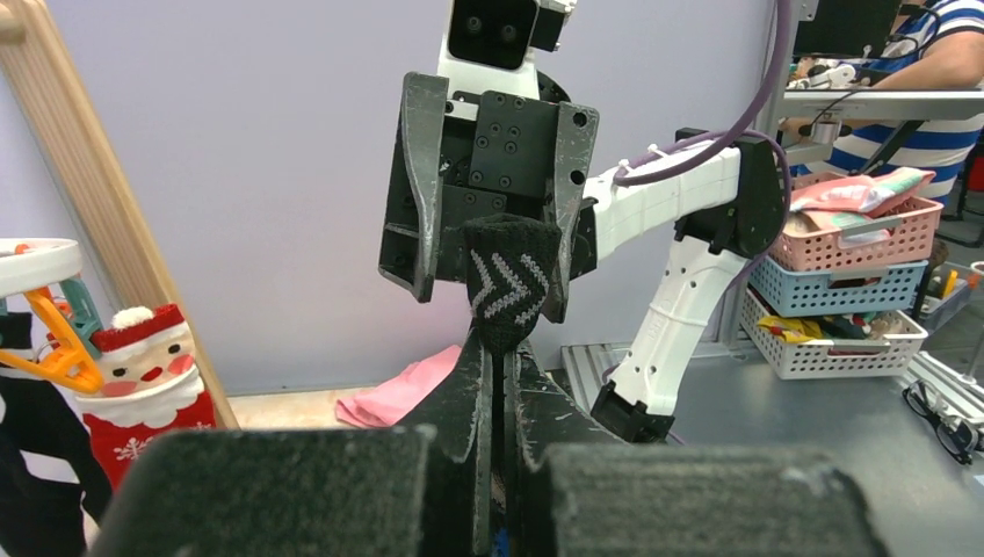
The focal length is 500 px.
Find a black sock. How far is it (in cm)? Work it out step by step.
Pixel: (511, 243)
Opposite edges: (468, 287), (546, 281)
Span in pixels = sqrt((546 - 468)^2 + (287 - 281)^2) = 78 px
Physical span: about 2.0 cm
Distance = focal length * physical span / span in pixels = 500 * 2.0 / 78 = 12.8 cm
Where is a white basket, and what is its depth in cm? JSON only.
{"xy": [880, 359], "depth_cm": 76.9}
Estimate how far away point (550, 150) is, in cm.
25.6
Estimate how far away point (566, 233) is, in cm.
22.4
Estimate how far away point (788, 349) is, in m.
0.764
